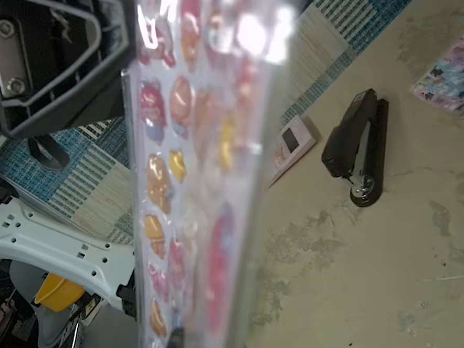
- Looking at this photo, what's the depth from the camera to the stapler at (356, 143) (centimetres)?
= 41.9
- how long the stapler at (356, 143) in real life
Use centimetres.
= 13.0
